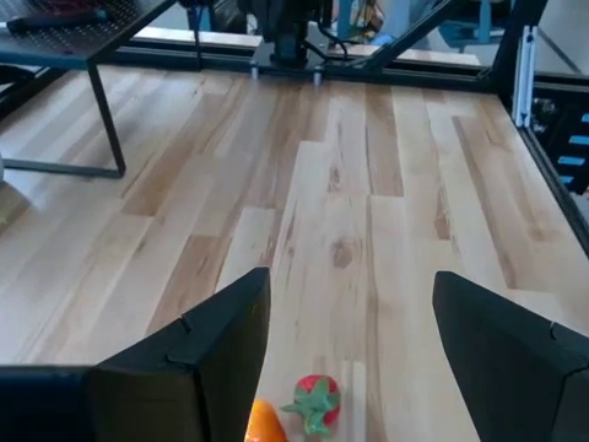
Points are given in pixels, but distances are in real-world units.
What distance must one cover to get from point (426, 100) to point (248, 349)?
0.652 meters

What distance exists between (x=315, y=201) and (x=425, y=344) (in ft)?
0.645

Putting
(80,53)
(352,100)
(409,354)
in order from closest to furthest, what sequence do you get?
(409,354) < (80,53) < (352,100)

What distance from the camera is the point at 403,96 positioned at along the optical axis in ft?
2.168

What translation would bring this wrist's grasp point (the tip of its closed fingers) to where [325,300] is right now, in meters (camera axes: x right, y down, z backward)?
(0.012, 0.050, -0.240)

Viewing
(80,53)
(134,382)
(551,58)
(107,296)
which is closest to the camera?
(134,382)

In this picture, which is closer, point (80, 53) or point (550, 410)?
point (550, 410)

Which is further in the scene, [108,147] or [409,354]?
[108,147]

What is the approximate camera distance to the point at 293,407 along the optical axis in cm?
26.6

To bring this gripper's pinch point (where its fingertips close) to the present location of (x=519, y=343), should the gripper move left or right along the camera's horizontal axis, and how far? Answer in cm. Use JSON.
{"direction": "right", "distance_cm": 2.3}

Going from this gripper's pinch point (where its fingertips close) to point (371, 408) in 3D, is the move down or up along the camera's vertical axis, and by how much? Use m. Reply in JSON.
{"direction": "down", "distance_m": 0.114}

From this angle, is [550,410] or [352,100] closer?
[550,410]

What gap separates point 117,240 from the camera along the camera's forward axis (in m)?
0.399

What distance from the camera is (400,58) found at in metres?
0.718

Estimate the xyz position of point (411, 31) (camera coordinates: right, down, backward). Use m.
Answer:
(0.187, -0.301, -0.622)

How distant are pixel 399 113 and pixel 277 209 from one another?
295 millimetres

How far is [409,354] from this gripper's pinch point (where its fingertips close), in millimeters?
232

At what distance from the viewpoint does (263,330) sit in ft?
0.329

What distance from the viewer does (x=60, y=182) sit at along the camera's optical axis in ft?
1.525

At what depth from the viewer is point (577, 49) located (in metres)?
3.427

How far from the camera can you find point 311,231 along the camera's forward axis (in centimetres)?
41.3

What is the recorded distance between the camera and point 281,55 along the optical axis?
68.3cm

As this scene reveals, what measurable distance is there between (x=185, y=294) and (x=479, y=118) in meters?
0.514

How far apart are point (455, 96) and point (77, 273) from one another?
0.617 metres

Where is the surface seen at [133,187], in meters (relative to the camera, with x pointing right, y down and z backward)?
(-0.182, -0.038, -0.462)

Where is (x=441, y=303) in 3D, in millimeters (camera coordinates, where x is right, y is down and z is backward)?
(37, 21, -97)

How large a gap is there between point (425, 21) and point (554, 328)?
0.652 meters
